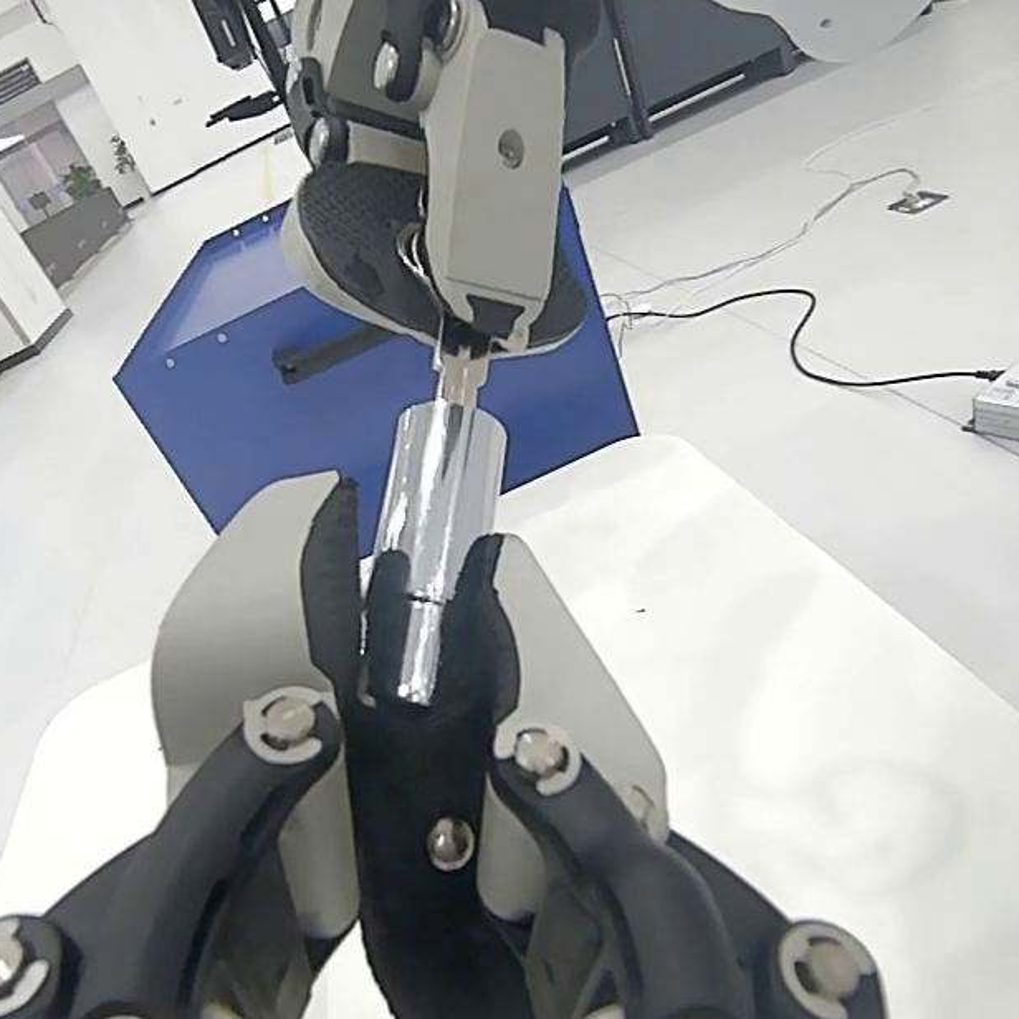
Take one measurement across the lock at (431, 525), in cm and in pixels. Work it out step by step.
Actual span ≈ 1.6 cm
Edges: (380, 516), (479, 535)
Span in the image = √((479 - 380)² + (535 - 516)²) = 101 px
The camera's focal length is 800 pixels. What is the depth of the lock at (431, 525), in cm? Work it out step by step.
Distance = focal length · actual span / span in the image = 800 · 1.6 / 101 = 12.7 cm
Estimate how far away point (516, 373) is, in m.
0.694
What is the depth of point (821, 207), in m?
2.406
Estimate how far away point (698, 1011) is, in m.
0.067
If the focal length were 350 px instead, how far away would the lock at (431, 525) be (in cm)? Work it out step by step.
Distance = focal length · actual span / span in the image = 350 · 1.6 / 101 = 5.5 cm
